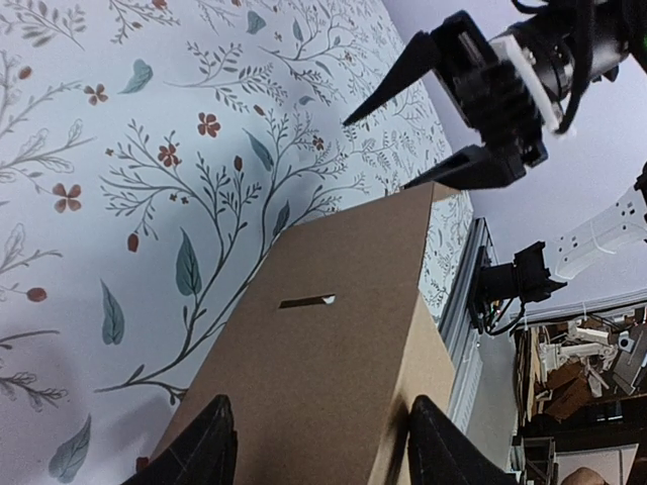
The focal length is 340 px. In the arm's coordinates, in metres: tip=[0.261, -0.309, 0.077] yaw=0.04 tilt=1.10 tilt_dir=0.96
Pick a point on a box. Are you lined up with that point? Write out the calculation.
Box: pixel (325, 356)
Going straight down, the gripper lands at: (321, 415)
Error right in the image ≈ 0.014 m
Error up in the image ≈ 0.018 m
Image right, in the arm's axes = (cos(yaw), sin(yaw)) = (cos(0.04), sin(0.04)) = (0.999, 0.040)
Image up, in the arm's axes = (-sin(yaw), cos(yaw)) = (-0.040, 0.999)
Move = error right × image right + error up × image up = 0.014 × (0.999, 0.040) + 0.018 × (-0.040, 0.999) = (0.013, 0.019) m
Target = tip + move = (0.261, -0.309) + (0.013, 0.019) = (0.274, -0.290) m
Distance to move = √(0.013² + 0.019²) = 0.023 m
Lined up (within 0.02 m)? 0.023 ≥ 0.02, so no
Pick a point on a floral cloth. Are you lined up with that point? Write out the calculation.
Floral cloth: pixel (172, 131)
Going straight down, the gripper lands at: (321, 415)
Error right in the image ≈ -0.028 m
Error up in the image ≈ 0.126 m
Image right, in the arm's axes = (cos(yaw), sin(yaw)) = (cos(0.04), sin(0.04)) = (0.999, 0.040)
Image up, in the arm's axes = (-sin(yaw), cos(yaw)) = (-0.040, 0.999)
Move = error right × image right + error up × image up = -0.028 × (0.999, 0.040) + 0.126 × (-0.040, 0.999) = (-0.033, 0.125) m
Target = tip + move = (0.261, -0.309) + (-0.033, 0.125) = (0.228, -0.184) m
Distance to move = √((-0.033)² + 0.125²) = 0.129 m
Lined up (within 0.02 m)? 0.129 ≥ 0.02, so no
